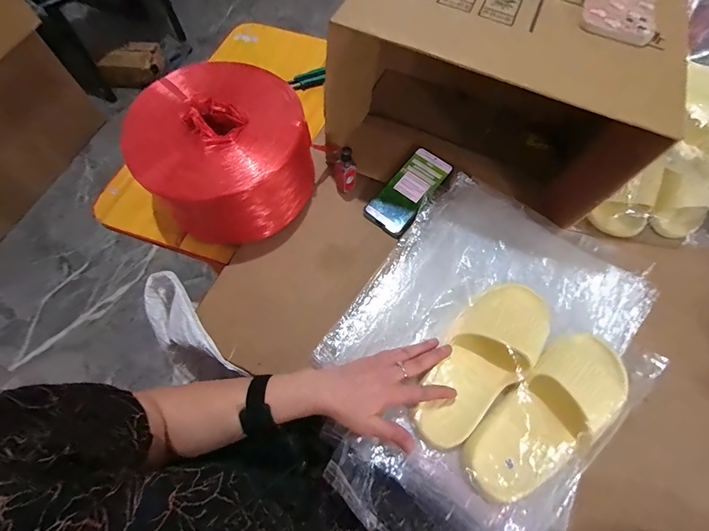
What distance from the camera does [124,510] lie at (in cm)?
20.3

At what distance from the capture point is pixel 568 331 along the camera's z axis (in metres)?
0.476

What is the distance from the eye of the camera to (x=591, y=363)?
44.1cm

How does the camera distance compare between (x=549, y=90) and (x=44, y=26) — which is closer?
(x=549, y=90)

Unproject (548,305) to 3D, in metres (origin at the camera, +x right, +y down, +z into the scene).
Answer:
(0.283, 0.059, 0.495)

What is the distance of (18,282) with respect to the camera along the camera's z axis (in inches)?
49.53

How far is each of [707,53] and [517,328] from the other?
43.0 centimetres

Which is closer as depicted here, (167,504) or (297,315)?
(167,504)

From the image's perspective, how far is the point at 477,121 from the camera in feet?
1.959

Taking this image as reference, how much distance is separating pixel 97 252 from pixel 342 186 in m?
1.182

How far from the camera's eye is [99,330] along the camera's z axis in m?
1.200

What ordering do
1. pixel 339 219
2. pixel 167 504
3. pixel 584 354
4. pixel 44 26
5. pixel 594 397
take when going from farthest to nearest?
pixel 44 26
pixel 339 219
pixel 584 354
pixel 594 397
pixel 167 504

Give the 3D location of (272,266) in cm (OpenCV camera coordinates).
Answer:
(-12.8, 0.1, 53.2)

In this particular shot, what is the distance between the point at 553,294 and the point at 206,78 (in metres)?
0.626

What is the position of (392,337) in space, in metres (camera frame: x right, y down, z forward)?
(0.053, 0.100, 0.471)

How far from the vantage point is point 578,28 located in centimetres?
40.2

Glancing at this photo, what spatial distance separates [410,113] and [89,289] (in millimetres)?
1293

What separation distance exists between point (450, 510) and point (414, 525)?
4.6cm

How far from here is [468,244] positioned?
0.519m

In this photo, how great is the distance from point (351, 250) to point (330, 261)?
1.54 inches

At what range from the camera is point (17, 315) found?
1238mm

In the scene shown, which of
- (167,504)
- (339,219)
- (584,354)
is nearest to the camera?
(167,504)

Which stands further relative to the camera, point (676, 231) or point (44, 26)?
point (44, 26)
